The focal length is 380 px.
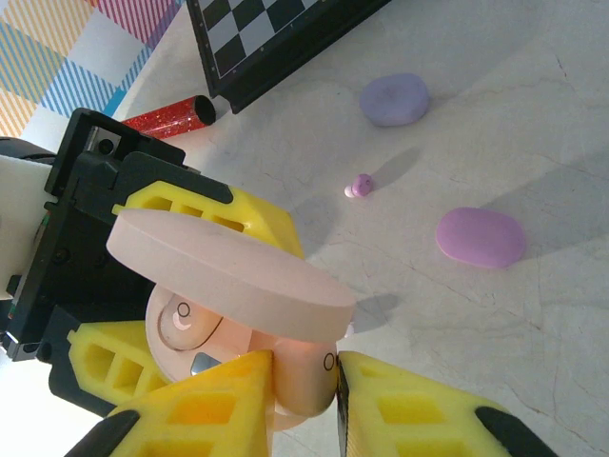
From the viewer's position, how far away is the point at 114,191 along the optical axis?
0.395ft

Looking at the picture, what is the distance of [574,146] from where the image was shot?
26.9 centimetres

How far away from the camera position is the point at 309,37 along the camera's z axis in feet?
1.282

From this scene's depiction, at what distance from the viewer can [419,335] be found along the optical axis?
29.6 cm

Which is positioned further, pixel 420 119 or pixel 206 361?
pixel 420 119

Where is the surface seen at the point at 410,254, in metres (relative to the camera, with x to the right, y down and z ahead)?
(0.093, 0.021, 0.314)

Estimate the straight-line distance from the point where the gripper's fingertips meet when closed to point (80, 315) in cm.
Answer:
8.2

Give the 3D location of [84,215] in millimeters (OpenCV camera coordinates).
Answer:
(-76, -5, 131)

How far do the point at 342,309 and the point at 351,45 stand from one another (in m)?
0.383

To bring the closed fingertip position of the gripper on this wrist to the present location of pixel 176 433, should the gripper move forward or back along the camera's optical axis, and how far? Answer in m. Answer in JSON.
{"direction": "back", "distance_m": 0.035}

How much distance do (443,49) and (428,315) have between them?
23.6 centimetres

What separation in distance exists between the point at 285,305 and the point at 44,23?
0.664 metres

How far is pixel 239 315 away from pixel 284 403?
0.032 metres

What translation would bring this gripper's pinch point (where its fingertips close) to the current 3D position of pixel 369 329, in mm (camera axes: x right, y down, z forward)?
(58, 50, 225)

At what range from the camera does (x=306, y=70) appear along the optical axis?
415mm

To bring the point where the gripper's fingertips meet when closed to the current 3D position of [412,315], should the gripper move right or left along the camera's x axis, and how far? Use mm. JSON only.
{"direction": "right", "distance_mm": 90}

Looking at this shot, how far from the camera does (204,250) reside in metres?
0.075

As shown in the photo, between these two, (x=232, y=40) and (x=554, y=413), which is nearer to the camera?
(x=554, y=413)

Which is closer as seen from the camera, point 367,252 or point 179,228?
point 179,228

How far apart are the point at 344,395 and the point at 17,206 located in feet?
0.409

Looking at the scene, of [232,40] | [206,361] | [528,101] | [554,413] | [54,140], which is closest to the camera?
[206,361]

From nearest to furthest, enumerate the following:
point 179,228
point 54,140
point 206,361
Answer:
point 179,228 < point 206,361 < point 54,140

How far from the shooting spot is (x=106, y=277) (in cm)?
14.6

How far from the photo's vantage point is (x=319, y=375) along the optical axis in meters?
0.084

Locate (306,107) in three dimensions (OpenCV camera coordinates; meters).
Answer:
(0.007, -0.133, 0.404)

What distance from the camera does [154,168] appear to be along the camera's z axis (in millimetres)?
118

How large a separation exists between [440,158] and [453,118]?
0.037 m
